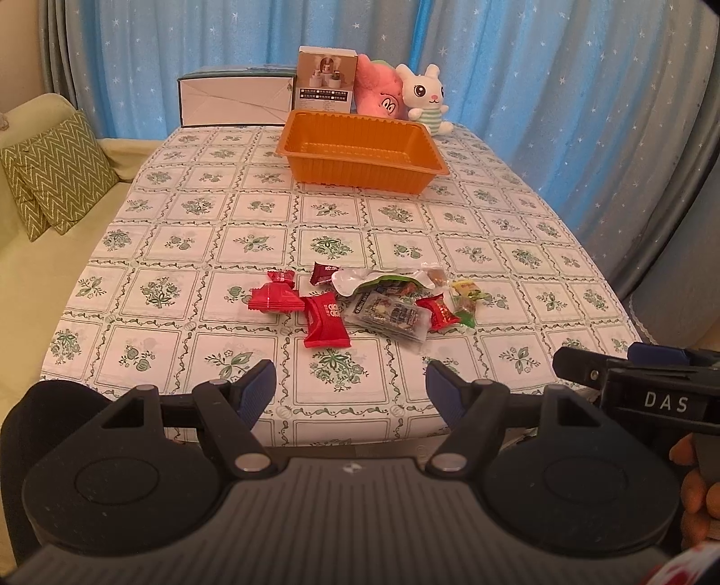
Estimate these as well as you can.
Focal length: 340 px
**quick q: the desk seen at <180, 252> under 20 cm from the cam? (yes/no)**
No

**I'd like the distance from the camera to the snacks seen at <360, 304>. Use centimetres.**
34.8 cm

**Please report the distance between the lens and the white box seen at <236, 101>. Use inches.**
26.0 in

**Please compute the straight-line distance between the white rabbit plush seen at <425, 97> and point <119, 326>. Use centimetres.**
75.9 cm

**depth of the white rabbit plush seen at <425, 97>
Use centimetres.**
69.4 cm

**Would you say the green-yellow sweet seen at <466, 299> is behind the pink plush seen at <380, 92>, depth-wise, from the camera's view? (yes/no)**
No

